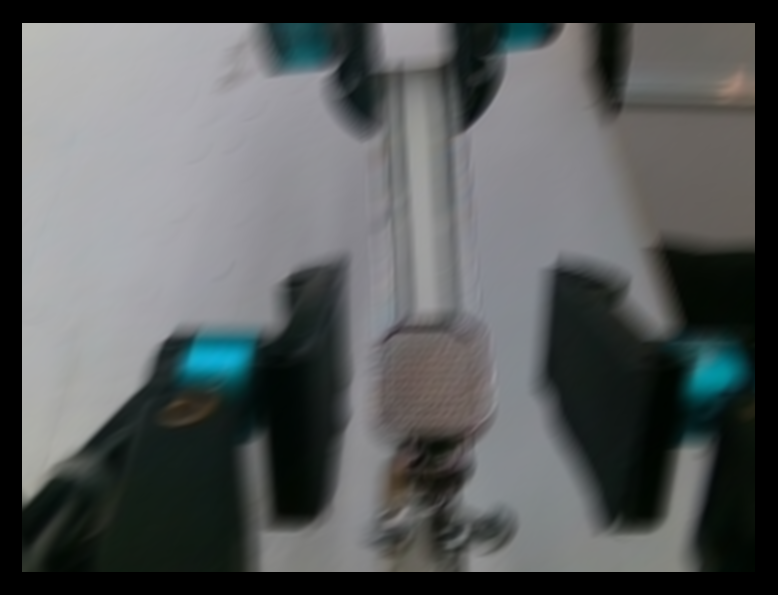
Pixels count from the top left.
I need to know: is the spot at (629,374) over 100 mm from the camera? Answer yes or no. no
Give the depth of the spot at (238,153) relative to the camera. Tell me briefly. The scene depth at the spot at (238,153) is 319 mm.
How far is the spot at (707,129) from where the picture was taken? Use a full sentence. Measured from the camera, the spot at (707,129) is 1090 mm away.
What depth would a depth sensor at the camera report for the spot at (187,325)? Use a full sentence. The distance between the lens and the spot at (187,325) is 264 mm.
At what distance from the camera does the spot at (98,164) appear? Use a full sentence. The estimated depth of the spot at (98,164) from the camera is 320 mm.
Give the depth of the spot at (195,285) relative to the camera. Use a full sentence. Measured from the camera, the spot at (195,285) is 275 mm away.
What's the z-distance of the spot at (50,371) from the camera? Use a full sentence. From where the picture was taken, the spot at (50,371) is about 255 mm away.
